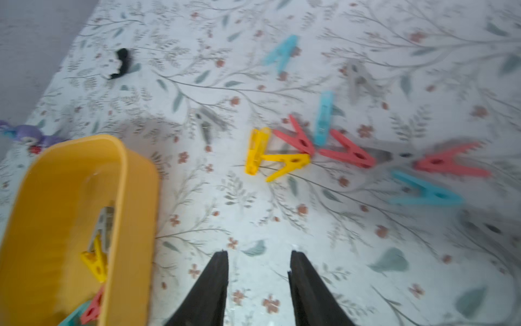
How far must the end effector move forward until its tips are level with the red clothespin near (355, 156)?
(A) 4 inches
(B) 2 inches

(A) 4 inches

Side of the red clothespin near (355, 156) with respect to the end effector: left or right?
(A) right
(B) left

(A) right

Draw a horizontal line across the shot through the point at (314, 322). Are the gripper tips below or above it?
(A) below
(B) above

(B) above

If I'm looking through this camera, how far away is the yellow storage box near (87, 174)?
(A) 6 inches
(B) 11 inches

(B) 11 inches

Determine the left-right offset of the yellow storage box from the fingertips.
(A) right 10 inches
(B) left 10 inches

(B) left 10 inches

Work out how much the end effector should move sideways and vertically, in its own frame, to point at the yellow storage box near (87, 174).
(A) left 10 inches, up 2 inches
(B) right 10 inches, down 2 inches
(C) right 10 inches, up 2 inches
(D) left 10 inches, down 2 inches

(D) left 10 inches, down 2 inches

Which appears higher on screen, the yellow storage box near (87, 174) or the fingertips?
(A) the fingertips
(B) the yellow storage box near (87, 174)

(B) the yellow storage box near (87, 174)

